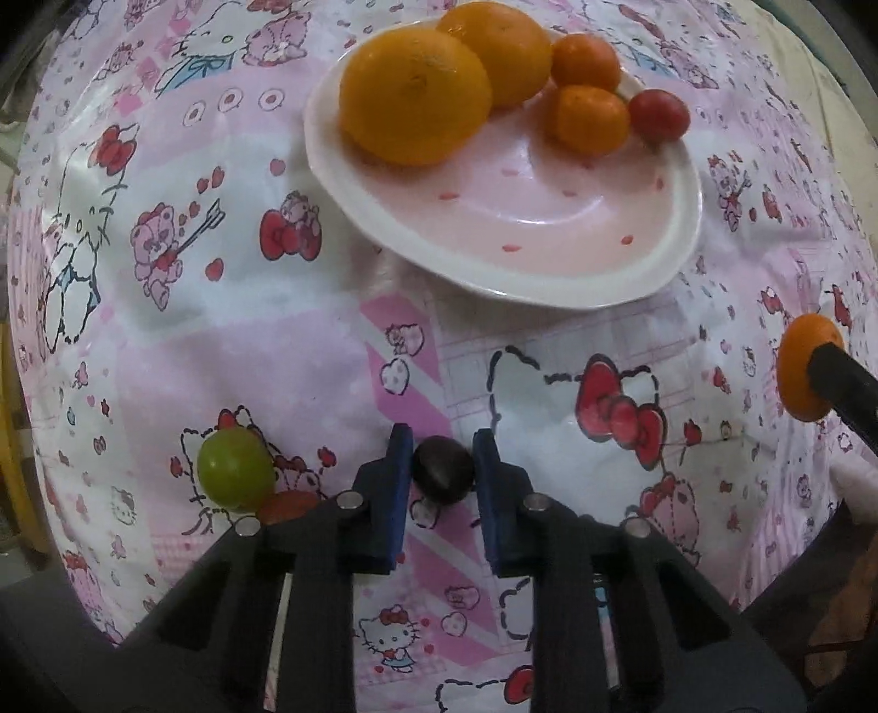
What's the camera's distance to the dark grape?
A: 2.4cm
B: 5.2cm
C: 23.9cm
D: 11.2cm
D
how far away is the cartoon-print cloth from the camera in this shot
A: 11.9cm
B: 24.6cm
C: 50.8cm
A
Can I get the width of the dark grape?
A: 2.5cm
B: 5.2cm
A
